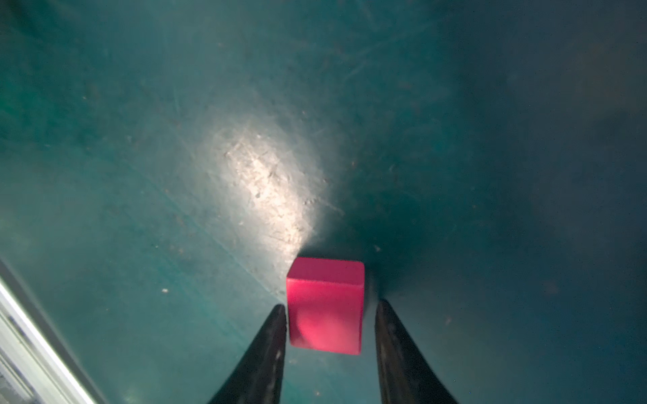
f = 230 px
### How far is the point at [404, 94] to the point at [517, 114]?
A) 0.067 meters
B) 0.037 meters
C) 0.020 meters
B

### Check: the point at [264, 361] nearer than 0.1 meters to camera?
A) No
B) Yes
B

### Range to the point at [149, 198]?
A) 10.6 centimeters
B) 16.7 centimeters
A

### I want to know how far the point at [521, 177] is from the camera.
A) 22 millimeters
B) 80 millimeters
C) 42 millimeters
B

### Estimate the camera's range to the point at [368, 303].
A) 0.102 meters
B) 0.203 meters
A

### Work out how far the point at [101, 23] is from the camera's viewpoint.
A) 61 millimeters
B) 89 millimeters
B

